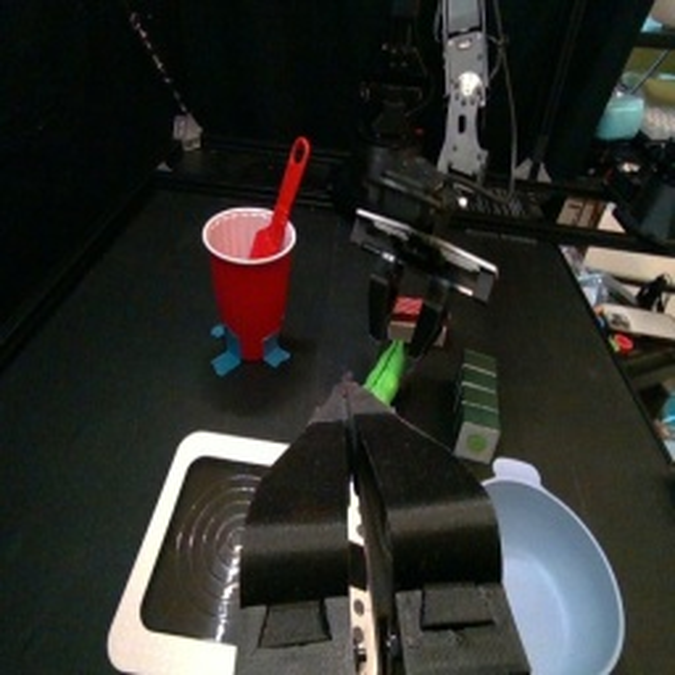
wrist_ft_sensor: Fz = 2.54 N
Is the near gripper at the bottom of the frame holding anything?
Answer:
Nothing visible, jaws look closed
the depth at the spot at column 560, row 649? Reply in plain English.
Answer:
The spot at column 560, row 649 has a depth from the camera of 31 cm.
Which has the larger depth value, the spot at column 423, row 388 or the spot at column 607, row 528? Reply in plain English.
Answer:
Checking the spot at column 423, row 388 against the spot at column 607, row 528, the farther from the camera turns out to be the spot at column 423, row 388.
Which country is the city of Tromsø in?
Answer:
Tromsø is in Norway.
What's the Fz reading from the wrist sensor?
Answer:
The wrist sensor reads an Fz of 2.54 N.
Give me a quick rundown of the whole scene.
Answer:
A dark tabletop with black curtains behind it and some clutter off to the right. On the table are a red cup with a red utensil in it, a white-framed panel with concentric rings like a toy burner, a light blue bowl, a row of green boxes and a bright green item. A second robot arm reaches in from the far side, and the near gripper fills the lower middle.
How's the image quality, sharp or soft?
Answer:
A bit soft and grainy
